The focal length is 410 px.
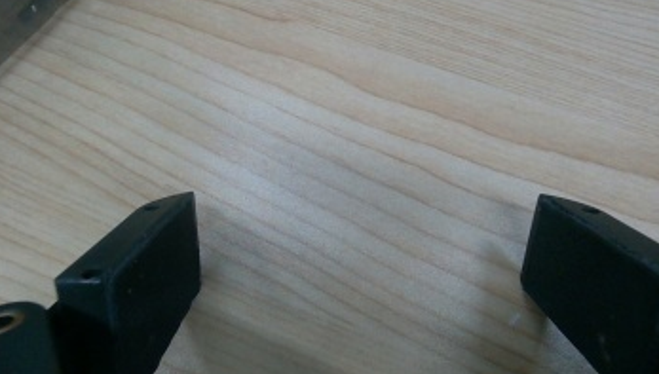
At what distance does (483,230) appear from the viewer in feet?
0.35

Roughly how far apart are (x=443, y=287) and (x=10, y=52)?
0.517 feet

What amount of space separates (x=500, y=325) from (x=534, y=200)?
0.120ft

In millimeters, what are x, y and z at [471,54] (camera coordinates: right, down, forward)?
(47, -44, 139)

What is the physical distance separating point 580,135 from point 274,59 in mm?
97

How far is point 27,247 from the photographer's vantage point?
0.340 feet

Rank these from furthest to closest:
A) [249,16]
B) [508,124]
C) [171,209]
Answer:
[249,16] > [508,124] > [171,209]

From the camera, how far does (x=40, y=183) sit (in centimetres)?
11.3

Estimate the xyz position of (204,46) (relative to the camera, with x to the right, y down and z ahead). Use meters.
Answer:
(-0.042, -0.047, 0.140)

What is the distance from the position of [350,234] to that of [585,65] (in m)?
0.10

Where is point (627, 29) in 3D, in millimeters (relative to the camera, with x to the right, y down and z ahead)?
(103, -54, 145)

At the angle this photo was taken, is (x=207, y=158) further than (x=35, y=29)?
No

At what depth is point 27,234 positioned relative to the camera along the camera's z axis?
0.11 metres

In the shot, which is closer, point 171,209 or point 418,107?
point 171,209

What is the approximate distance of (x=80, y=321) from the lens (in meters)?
0.06

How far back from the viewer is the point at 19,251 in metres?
0.10

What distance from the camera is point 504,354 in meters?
0.09

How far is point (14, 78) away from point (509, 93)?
159mm

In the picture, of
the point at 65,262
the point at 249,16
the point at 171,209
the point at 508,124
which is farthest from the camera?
the point at 249,16

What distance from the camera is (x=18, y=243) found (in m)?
0.10

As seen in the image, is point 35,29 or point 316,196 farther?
point 35,29

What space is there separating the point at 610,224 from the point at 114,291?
83mm

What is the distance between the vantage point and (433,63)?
13.6 centimetres
